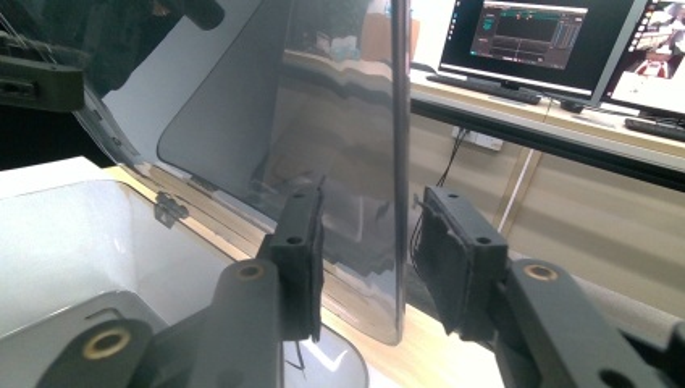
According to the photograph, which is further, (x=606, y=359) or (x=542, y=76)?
(x=542, y=76)

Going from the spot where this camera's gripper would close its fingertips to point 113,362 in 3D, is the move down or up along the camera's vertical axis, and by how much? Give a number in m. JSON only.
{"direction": "down", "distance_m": 0.018}

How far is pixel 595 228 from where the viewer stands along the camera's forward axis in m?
1.121

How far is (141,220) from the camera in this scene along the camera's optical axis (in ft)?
0.802

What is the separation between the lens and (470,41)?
4.789 feet

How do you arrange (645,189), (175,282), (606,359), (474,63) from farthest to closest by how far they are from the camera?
(474,63) → (645,189) → (175,282) → (606,359)

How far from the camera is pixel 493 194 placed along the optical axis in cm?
124.8

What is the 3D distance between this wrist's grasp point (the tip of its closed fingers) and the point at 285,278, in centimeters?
4.5

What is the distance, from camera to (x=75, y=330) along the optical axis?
244 mm

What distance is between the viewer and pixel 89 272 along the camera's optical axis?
0.856 ft

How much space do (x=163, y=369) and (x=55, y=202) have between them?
0.784ft

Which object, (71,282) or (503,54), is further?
(503,54)

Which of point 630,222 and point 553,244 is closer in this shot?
point 630,222

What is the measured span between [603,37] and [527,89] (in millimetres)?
284

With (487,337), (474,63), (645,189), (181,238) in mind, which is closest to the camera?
(487,337)

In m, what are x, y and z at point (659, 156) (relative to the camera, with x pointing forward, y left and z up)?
(0.767, -0.700, 0.082)

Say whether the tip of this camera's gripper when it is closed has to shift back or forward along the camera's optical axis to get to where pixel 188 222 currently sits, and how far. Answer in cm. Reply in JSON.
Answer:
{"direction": "forward", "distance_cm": 9.6}

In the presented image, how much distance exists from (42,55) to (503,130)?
0.858m

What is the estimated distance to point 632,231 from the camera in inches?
42.03

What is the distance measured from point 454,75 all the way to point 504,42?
229 mm

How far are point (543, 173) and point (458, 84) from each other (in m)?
0.478

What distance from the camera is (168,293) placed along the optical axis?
25.0 centimetres

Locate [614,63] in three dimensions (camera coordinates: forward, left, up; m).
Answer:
(1.202, -0.942, 0.446)

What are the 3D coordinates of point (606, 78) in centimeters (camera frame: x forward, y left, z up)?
(122.5, -93.1, 40.4)

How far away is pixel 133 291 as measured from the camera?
28.2 centimetres

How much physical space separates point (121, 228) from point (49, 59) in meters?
0.119

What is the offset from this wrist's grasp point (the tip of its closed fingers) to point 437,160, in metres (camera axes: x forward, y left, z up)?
(1.196, -0.346, 0.127)
